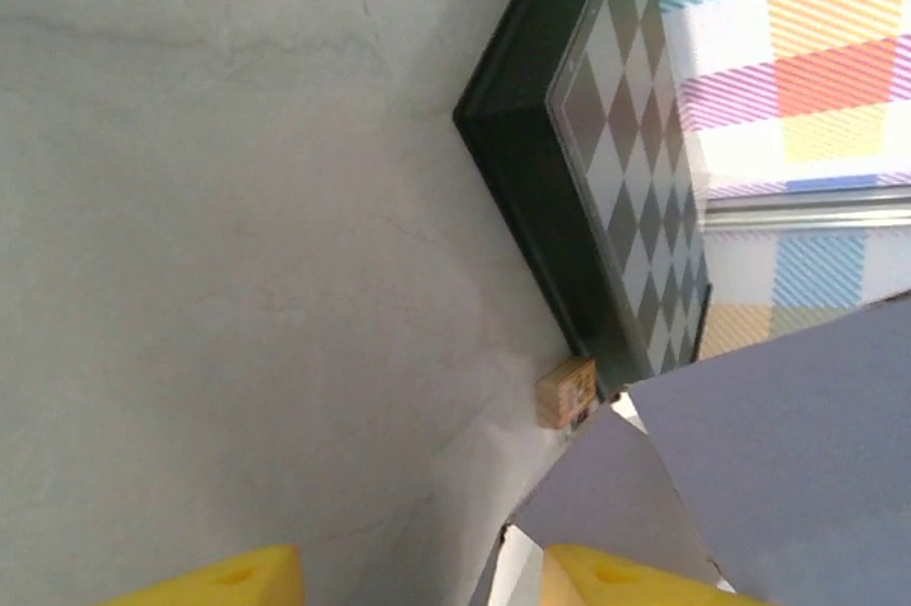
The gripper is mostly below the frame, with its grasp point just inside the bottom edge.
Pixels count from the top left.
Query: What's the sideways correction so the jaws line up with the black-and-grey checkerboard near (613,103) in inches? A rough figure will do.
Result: Right: 4 inches
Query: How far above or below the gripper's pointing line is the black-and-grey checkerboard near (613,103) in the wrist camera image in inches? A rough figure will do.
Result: Up: 2 inches
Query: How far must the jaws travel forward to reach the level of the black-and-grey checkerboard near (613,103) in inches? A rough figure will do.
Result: 10 inches
